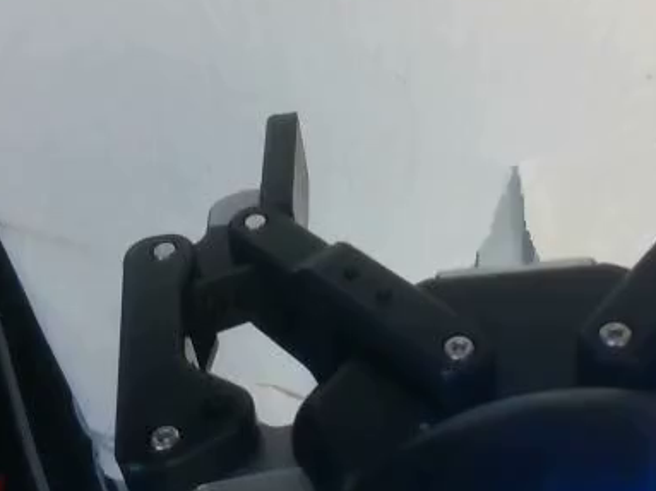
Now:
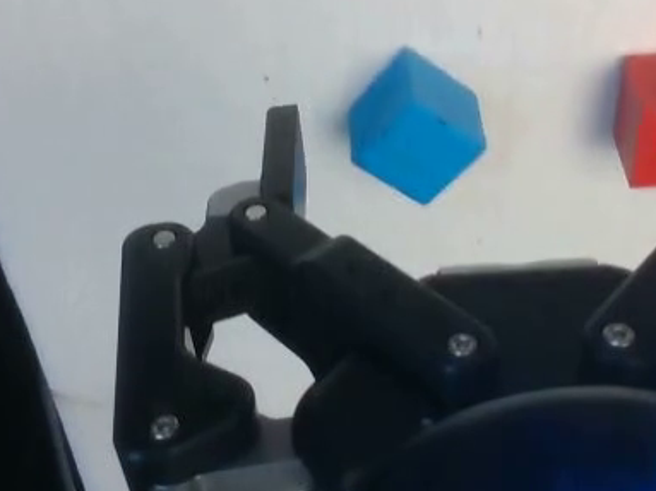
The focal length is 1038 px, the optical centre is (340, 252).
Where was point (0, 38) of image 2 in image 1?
out of view
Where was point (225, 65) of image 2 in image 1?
out of view
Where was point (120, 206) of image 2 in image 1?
out of view
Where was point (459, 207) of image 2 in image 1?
out of view
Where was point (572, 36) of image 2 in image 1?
out of view
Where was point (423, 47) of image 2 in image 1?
out of view
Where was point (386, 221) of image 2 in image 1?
out of view
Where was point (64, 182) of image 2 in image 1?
out of view
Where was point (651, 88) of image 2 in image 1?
out of view
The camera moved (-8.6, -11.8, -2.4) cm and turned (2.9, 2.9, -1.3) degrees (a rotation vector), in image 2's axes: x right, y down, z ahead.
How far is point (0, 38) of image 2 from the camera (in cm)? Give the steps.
Match in image 1: out of view, so can't triangulate
Depth by eye ≈ 53.7 cm
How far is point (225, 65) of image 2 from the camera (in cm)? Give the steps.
Match in image 1: out of view, so can't triangulate
Depth by eye ≈ 54.6 cm
